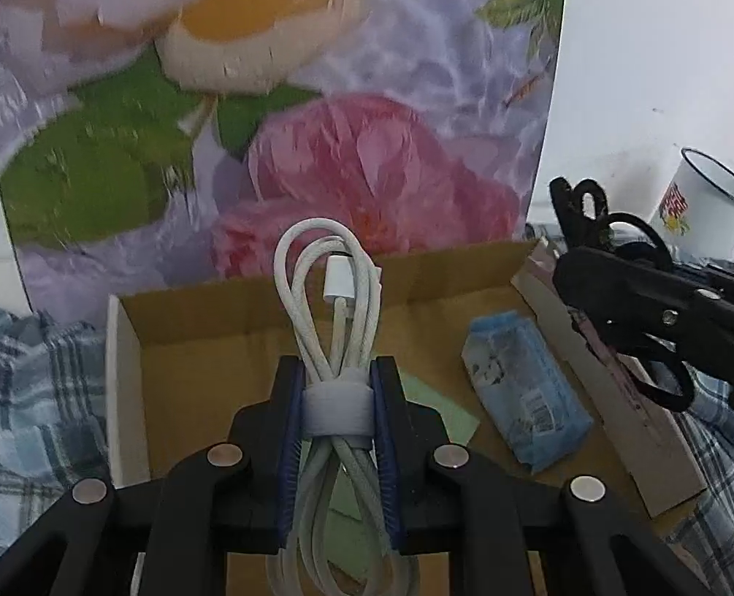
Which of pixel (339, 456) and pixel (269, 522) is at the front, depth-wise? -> pixel (269, 522)
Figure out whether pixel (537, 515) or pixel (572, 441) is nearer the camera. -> pixel (537, 515)
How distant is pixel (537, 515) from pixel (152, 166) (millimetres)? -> 195
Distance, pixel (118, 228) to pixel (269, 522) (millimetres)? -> 173
